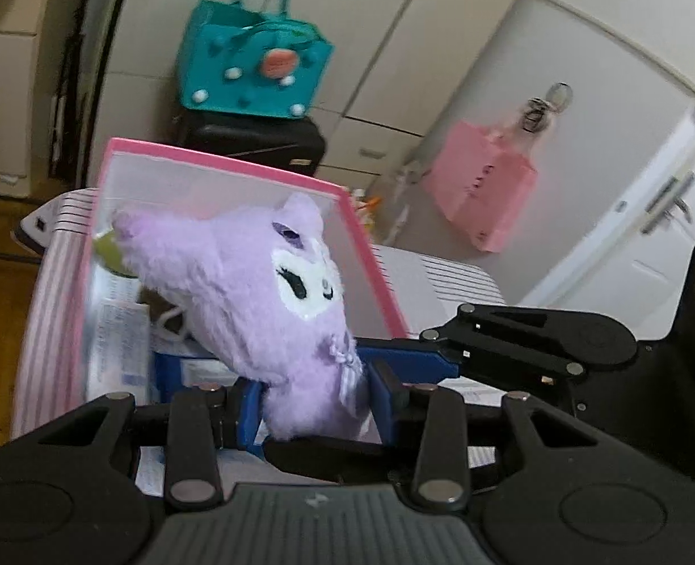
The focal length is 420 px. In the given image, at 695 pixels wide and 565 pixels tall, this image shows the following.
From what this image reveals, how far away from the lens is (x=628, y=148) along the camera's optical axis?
2.647 feet

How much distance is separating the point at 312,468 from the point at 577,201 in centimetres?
102.3

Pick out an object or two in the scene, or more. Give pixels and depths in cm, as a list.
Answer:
- open pink box (253, 169): 32.6 cm
- pink bag (486, 192): 108.8 cm
- teal bag (253, 62): 74.9 cm
- purple plush toy (253, 306): 11.7 cm
- black suitcase (253, 141): 85.5 cm

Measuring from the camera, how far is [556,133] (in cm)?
97.6

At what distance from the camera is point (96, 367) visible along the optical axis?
0.241 meters

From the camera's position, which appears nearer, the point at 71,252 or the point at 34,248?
the point at 71,252

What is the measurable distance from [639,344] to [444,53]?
47.26 inches

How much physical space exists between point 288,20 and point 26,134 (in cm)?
77.0

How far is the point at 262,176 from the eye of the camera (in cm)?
33.3

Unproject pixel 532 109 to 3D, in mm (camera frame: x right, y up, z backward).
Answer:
(504, 455, -994)

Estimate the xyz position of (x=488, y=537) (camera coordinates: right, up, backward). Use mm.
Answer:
(21, -37, -51)

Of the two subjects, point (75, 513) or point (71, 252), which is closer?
point (75, 513)

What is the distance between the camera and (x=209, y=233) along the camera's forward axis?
0.118 m

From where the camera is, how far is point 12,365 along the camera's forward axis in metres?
0.737

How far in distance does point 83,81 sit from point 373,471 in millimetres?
1231

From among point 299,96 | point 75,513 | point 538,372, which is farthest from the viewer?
point 299,96

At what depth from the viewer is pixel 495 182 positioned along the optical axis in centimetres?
106.4

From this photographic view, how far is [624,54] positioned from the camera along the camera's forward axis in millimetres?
784
